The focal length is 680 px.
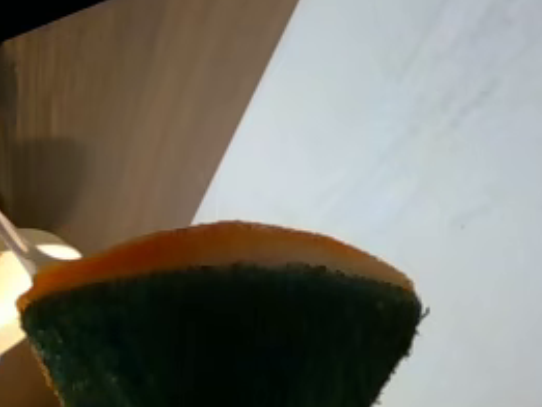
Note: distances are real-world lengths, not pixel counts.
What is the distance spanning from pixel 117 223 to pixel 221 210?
0.163m

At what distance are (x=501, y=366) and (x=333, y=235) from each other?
0.181 metres

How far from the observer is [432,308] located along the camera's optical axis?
0.573 m

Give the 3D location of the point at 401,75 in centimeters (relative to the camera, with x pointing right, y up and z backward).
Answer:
(8.9, 8.7, -47.9)

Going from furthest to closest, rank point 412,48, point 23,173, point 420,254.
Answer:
1. point 420,254
2. point 412,48
3. point 23,173

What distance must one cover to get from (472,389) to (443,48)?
307mm

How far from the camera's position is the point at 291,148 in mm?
597

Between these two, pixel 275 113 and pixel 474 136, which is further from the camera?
pixel 275 113

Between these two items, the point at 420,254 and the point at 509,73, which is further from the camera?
the point at 420,254

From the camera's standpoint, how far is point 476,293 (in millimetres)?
530

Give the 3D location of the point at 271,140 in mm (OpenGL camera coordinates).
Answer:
(-1, 55, -612)

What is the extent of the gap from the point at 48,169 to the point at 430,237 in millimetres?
292

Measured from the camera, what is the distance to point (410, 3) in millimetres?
447

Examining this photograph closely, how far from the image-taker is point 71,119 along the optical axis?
15.40 inches

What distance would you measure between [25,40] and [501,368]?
443 millimetres

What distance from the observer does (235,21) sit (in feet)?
1.494

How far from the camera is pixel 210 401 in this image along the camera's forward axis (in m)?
0.069

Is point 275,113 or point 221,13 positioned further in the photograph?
point 275,113

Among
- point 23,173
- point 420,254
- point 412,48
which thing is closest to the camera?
point 23,173

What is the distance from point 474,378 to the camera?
58.3 cm

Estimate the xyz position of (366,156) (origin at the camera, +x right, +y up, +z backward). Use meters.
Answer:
(0.074, 0.036, -0.541)

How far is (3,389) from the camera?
0.736 meters

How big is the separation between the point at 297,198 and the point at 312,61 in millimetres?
142
